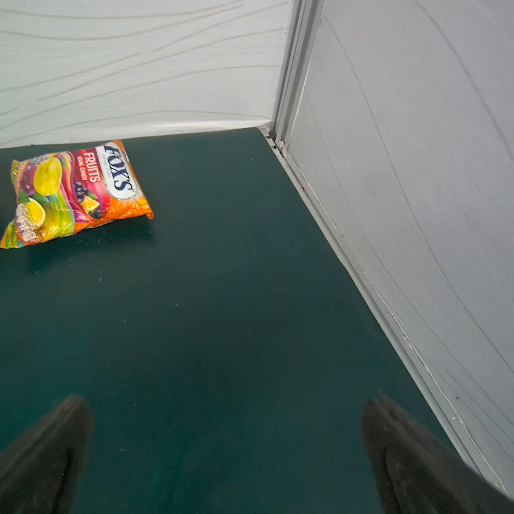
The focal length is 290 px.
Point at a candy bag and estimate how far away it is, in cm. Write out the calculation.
Position in the image: (76, 189)
Edges: (59, 152), (77, 232)
Size in the image = √((77 − 59)² + (232 − 152)²) = 82 px
Real size ≈ 10.0 cm
Depth = focal length × real size / size in the image = 290 × 10.0 / 82 = 35.4 cm
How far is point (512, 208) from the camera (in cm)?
23.6
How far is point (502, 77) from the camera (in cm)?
23.0
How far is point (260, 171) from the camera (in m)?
0.455
